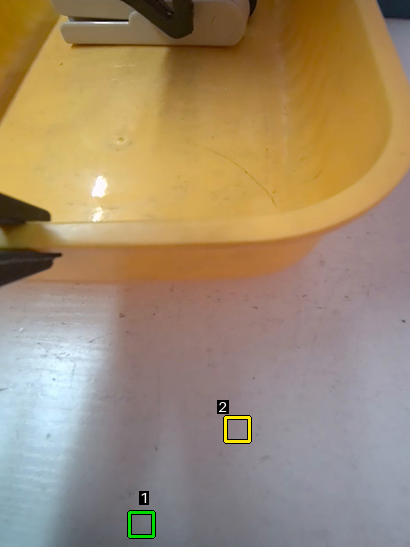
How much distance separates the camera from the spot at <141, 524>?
The spot at <141, 524> sits about 11.7 cm away.
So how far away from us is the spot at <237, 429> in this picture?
About 12.6 cm.
